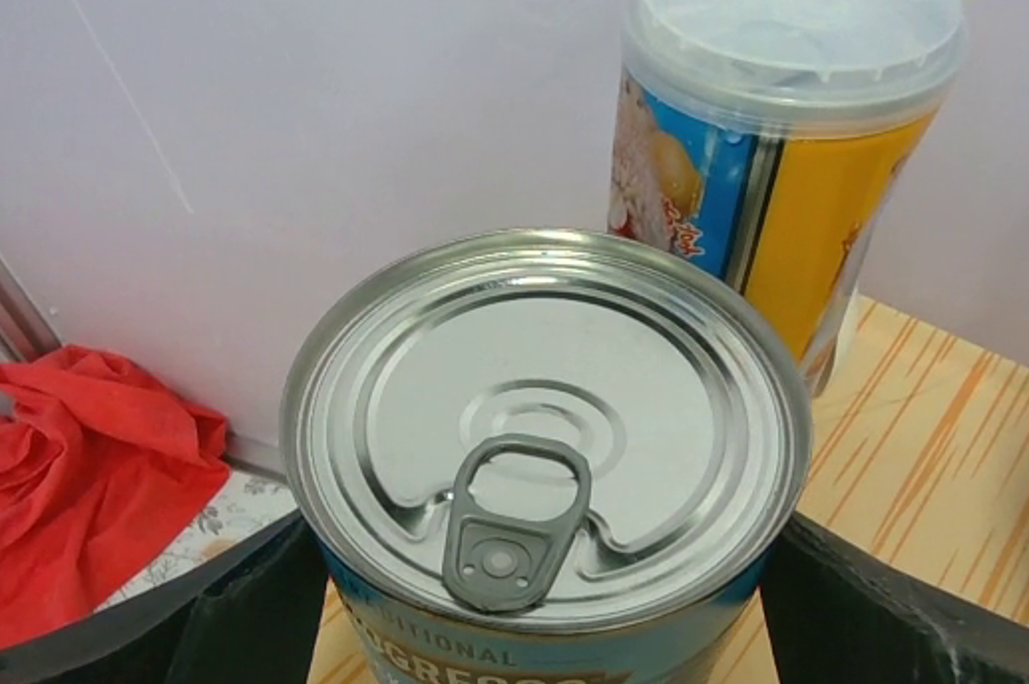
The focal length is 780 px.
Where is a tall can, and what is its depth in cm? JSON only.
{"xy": [791, 68], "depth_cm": 13.8}
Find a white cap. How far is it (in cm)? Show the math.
Location: (834, 36)
Endpoints: (625, 35), (964, 35)
Apparent span = 964 − 625 = 339 px
Actual span ≈ 6.3 cm
Depth = focal length × actual span / apparent span = 780 × 6.3 / 339 = 14.5 cm
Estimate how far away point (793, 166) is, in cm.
14.2
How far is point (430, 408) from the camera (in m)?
0.116
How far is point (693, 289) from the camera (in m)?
0.132
